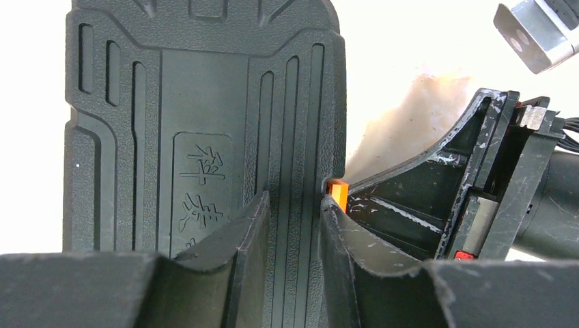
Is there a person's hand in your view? No
Depth estimate for the point at column 237, row 115, please. (Unit: metres) Roughly 0.139 m from the viewpoint.
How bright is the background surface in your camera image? It is very bright and looks washed out to nearly white in places.
I want to know how far the point at column 335, row 208 is from the camera. (Unit: metres) It's 0.121 m away.
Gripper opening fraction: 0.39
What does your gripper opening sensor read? 0.39
Depth to the black tool kit case at column 191, row 102, please. (Unit: metres) 0.137 m or so.
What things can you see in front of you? Black plastic case, gripper fingers, dark equipment with cables, a grey block-like object
